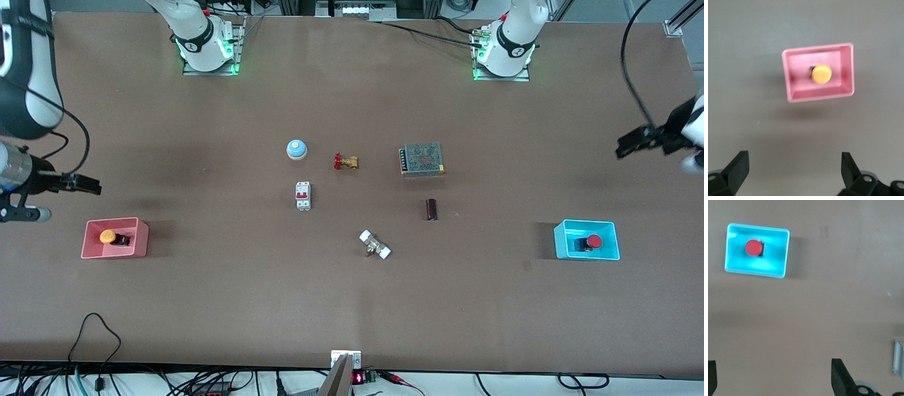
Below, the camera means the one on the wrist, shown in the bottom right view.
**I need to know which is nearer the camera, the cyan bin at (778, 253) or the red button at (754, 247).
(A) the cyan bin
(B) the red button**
B

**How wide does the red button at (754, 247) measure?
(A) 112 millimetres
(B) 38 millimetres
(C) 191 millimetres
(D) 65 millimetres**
B

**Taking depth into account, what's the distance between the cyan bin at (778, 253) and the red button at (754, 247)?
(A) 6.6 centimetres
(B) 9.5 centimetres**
B

